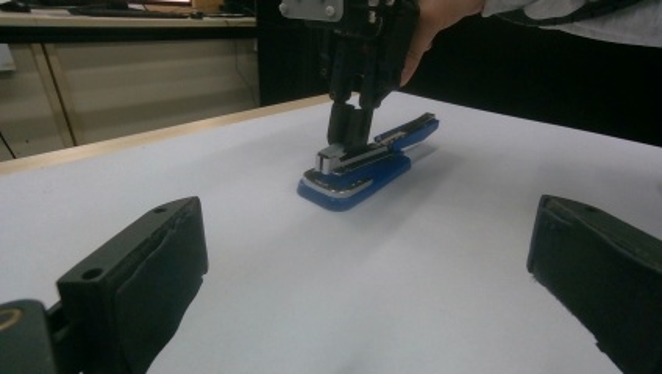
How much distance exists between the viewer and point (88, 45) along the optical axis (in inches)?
48.26

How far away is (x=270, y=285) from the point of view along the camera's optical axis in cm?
20.6

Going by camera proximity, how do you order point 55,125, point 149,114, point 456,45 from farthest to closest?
point 149,114 → point 55,125 → point 456,45

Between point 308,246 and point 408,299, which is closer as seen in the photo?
point 408,299

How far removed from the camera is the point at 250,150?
0.390 metres

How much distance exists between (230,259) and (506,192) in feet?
0.879

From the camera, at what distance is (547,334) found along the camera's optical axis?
184 mm

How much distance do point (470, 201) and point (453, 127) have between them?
9.45 inches

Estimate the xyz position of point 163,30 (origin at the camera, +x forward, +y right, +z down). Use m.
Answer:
(1.382, -0.685, -0.645)

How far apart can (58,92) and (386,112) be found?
1.269m

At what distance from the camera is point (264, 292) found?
200 mm

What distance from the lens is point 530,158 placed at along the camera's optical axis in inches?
16.53

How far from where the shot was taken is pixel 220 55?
1608mm

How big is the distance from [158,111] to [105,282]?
5.384 ft

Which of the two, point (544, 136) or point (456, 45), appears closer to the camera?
point (544, 136)

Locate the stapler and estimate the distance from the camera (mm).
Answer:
(355,183), 299 mm

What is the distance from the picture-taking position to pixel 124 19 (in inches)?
49.98

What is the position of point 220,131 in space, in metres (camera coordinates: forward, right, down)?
(0.440, -0.141, -0.071)
